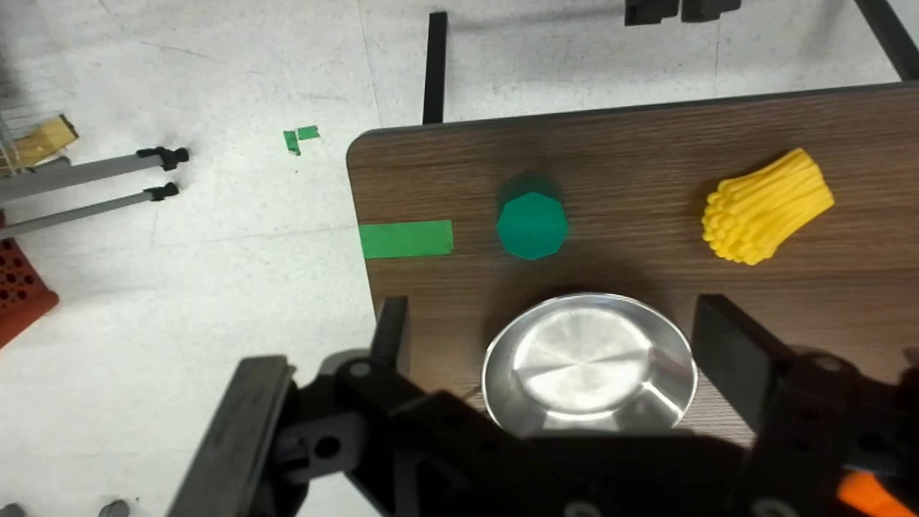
To fit around the yellow block at column 767, row 208, the fingers should spread 0.043m.
The real-world distance between the yellow block at column 767, row 208 and the silver pan at column 589, row 360 is approximately 0.144m.
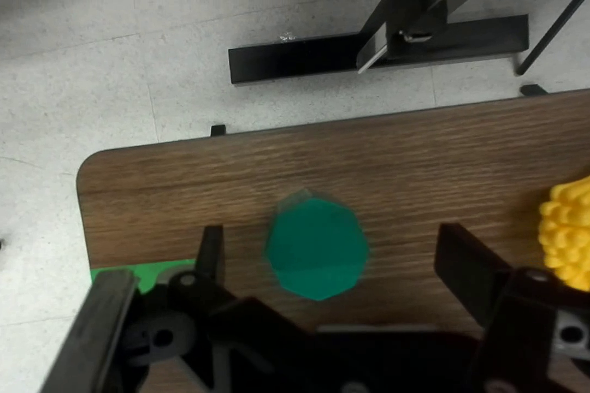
To fit around the green block at column 318, row 248, the fingers should spread 0.037m.
